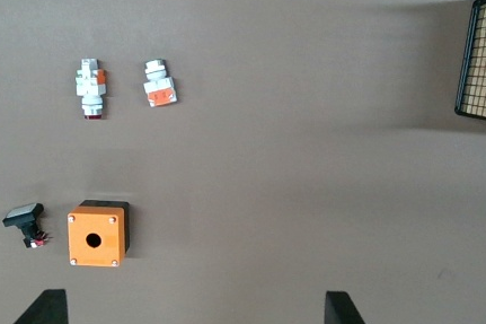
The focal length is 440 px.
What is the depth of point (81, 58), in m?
0.626
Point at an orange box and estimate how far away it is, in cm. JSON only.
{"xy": [98, 224], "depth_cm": 60.9}
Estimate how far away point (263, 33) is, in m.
0.613
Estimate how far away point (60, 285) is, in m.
0.697
